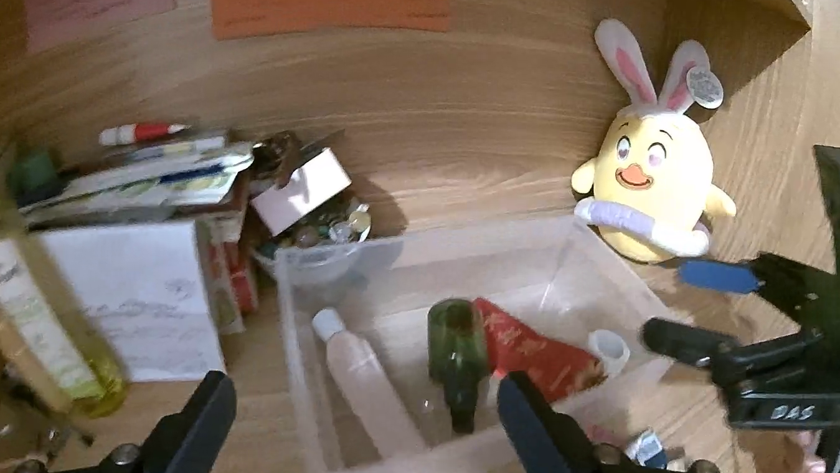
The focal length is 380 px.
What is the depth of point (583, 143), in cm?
40.6
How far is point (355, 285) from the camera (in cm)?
29.1
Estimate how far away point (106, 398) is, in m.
0.23
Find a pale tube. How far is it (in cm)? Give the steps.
Pixel: (362, 370)
Opposite edges: (343, 396), (386, 372)
Apparent size = √((386 − 343)² + (396 − 372)²) = 49 px
True size ≈ 3.3 cm
Depth = focal length × true size / apparent size = 380 × 3.3 / 49 = 25.6 cm
